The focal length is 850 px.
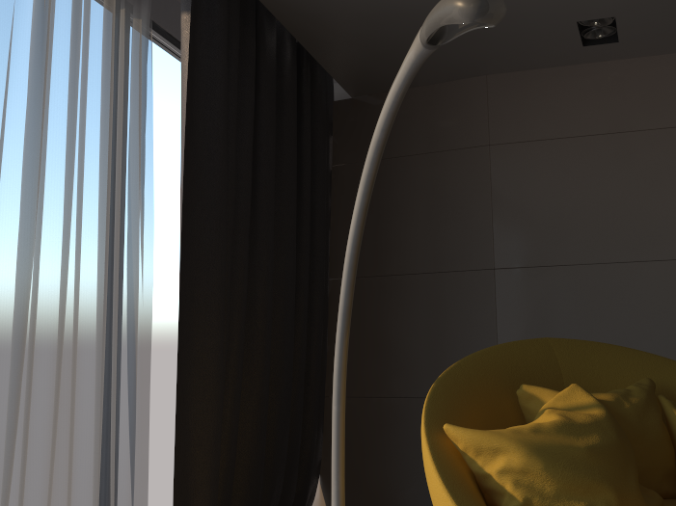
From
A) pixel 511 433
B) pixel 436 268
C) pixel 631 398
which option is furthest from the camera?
pixel 436 268

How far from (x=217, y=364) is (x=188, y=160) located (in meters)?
0.82

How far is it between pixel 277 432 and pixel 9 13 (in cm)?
234

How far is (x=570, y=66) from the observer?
4568mm

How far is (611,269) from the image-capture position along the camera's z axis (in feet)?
14.4

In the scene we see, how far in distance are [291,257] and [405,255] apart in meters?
0.82

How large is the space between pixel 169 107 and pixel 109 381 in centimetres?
142

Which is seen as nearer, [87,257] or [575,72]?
[87,257]

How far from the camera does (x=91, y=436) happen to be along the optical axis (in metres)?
3.24

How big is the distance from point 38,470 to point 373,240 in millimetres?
2524

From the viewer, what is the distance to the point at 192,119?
3.45 meters

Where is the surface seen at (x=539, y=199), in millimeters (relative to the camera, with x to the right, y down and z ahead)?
(1099, -294, 4559)

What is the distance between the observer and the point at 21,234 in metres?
2.85

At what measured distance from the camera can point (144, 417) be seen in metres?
3.66

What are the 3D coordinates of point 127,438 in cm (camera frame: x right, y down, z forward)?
(-84, 74, 349)

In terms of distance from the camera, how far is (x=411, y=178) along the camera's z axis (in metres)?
4.92

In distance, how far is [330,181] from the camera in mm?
5188

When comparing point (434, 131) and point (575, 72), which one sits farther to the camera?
point (434, 131)

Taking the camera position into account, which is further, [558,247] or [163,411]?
[558,247]

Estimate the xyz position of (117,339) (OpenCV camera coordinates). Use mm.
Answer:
(-889, 348, 3507)

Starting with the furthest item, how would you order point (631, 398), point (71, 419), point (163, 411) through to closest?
point (163, 411), point (71, 419), point (631, 398)

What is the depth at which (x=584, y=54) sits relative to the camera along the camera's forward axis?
4.40 meters

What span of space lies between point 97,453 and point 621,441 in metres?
1.89
